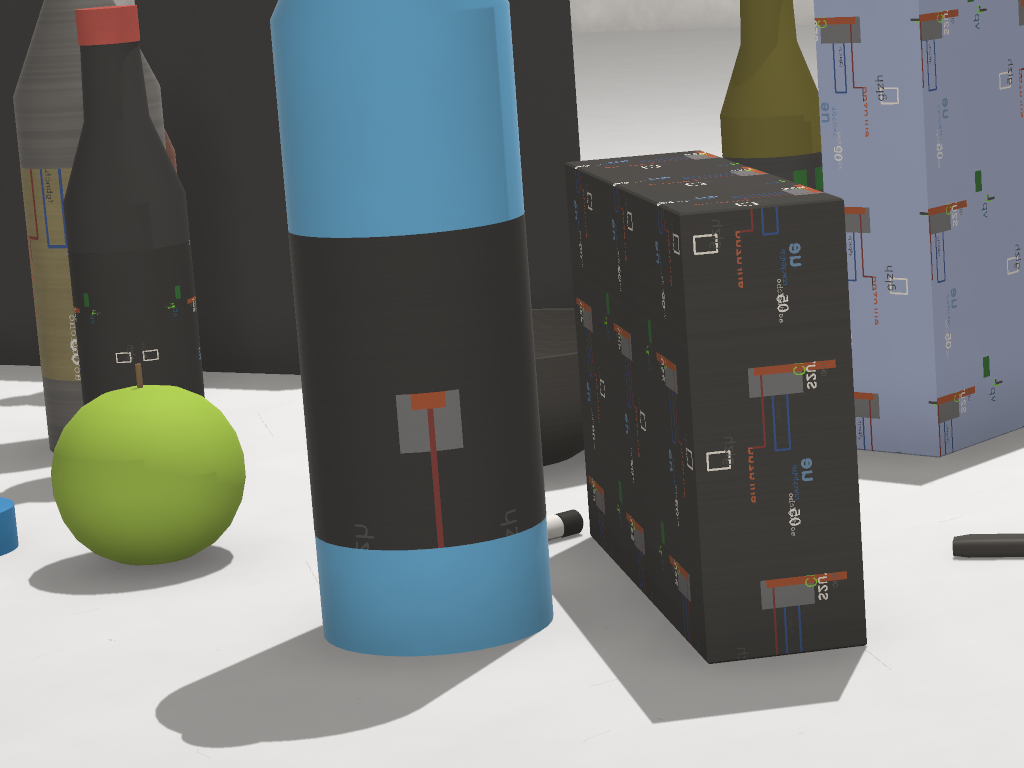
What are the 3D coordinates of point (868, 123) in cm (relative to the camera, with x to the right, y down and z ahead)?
(16.4, -12.0, 127.6)

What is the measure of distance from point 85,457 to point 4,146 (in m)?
0.61

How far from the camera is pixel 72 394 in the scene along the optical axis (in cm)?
143.4

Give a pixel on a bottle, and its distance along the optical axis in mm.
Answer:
(127, 225), 1334 mm

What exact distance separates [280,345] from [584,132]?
1.49 metres

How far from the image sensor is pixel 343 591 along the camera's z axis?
102.4cm

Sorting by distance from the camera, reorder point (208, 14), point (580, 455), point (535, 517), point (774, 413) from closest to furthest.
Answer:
point (774, 413) < point (535, 517) < point (580, 455) < point (208, 14)

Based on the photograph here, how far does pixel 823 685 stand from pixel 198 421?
337mm

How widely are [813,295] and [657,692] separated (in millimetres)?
147

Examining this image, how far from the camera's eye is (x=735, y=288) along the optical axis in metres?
0.95

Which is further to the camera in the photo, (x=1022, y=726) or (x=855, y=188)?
(x=855, y=188)

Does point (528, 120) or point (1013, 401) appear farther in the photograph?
point (528, 120)

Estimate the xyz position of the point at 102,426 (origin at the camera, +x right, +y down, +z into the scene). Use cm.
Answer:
(-17.1, 1.8, 115.7)

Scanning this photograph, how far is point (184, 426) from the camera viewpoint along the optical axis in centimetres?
115.8

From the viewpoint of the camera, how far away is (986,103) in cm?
129.3

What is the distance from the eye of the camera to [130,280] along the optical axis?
1.34 metres

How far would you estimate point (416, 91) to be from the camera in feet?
3.21

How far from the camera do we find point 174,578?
1.16 meters
